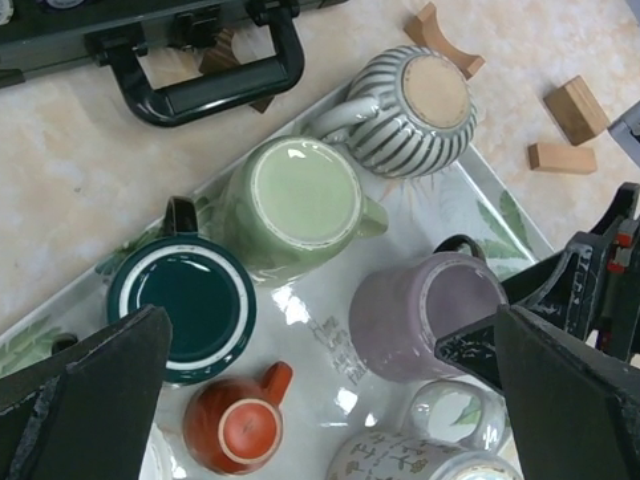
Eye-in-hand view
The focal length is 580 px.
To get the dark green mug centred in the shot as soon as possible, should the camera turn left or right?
left
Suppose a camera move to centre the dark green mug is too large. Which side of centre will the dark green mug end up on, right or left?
right
